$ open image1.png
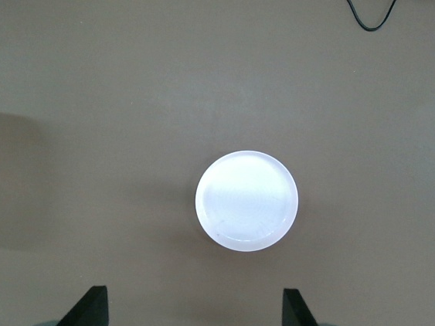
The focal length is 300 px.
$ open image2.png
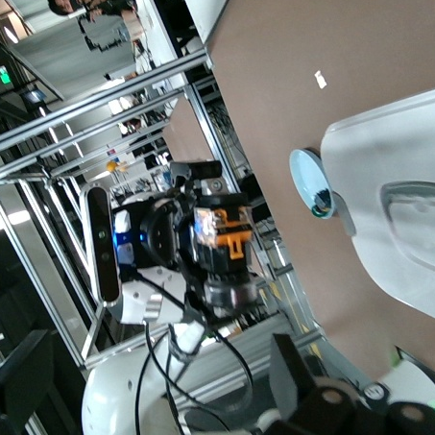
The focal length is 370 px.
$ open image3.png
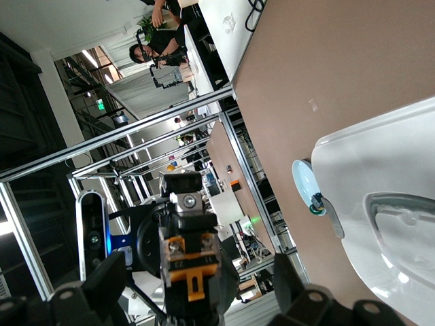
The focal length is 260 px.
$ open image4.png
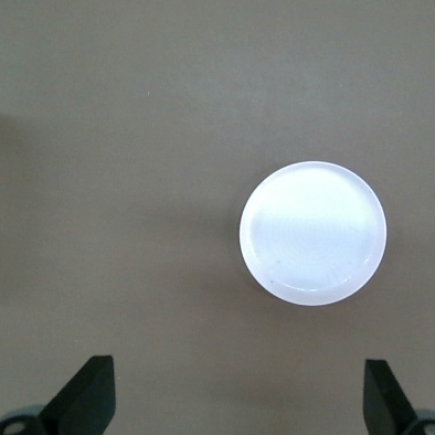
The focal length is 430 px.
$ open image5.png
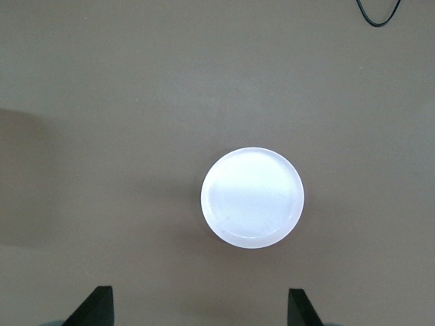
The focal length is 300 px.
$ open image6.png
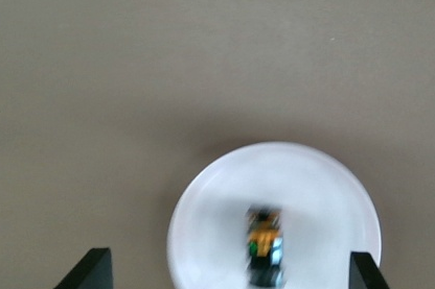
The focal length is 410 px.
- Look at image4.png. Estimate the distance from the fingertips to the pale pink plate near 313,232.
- 0.389 metres.
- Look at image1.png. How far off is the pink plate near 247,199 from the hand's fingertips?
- 0.389 metres.
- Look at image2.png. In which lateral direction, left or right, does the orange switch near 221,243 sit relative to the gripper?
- Right.
